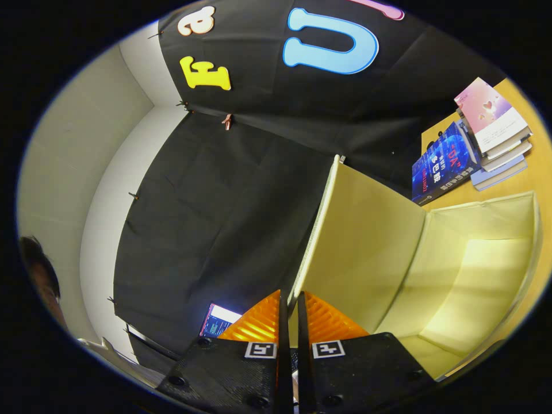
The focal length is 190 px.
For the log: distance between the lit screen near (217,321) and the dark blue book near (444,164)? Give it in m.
1.039 m
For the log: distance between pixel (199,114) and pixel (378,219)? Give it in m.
1.541 m
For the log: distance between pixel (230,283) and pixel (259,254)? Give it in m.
0.215 m
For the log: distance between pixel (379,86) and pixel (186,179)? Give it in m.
1.110 m
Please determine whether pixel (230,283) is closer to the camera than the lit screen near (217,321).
nope
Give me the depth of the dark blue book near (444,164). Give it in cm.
31.8 cm
